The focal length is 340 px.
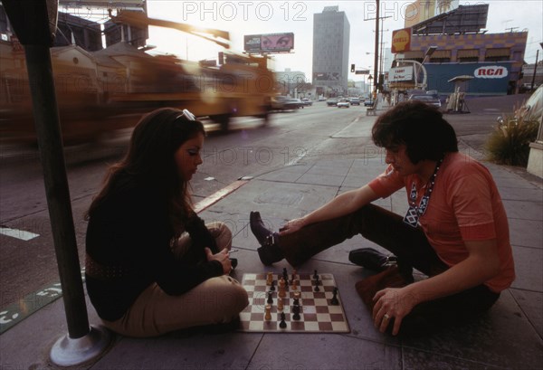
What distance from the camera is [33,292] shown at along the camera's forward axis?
258 cm

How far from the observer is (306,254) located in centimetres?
263

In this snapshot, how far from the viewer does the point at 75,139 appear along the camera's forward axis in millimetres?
7504

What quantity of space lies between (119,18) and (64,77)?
3406 mm

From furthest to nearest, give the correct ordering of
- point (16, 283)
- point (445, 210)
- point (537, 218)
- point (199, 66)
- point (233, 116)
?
point (233, 116) → point (199, 66) → point (537, 218) → point (16, 283) → point (445, 210)

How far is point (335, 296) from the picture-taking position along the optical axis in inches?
91.4

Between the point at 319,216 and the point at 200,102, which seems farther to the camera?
the point at 200,102

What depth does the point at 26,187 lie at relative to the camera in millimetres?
5543

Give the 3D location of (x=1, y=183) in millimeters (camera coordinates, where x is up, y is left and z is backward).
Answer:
(31, 4567, -5797)

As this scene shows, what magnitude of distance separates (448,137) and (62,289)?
7.21ft

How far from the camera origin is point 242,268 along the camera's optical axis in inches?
112

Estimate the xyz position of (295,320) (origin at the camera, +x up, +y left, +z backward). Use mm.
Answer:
(-849, -150, -2145)

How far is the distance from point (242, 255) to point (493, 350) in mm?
1927

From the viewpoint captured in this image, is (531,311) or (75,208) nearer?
(531,311)

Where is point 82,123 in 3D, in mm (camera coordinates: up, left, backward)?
(1324, 4058, -7375)

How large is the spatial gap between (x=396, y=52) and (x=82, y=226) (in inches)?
1904

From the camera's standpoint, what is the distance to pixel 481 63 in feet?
139

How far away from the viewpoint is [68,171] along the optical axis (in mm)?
6516

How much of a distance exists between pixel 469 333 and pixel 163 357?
177 centimetres

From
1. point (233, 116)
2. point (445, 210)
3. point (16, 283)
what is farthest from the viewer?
point (233, 116)

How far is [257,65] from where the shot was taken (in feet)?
50.0

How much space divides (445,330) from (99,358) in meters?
1.99
